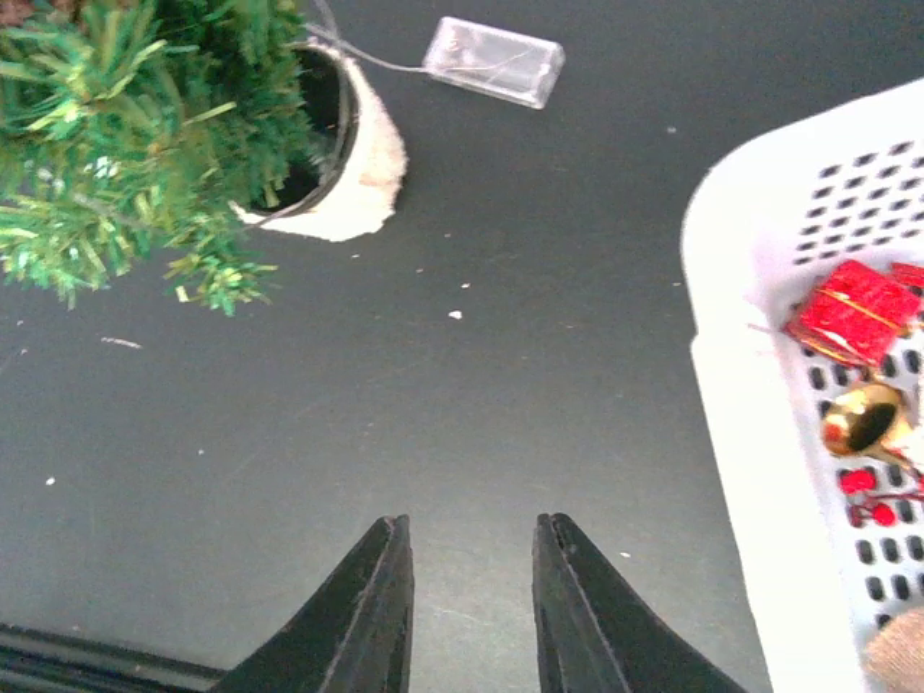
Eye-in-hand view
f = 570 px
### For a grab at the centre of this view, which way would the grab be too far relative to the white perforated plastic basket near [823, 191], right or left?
left

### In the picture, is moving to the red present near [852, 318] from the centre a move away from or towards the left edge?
away from

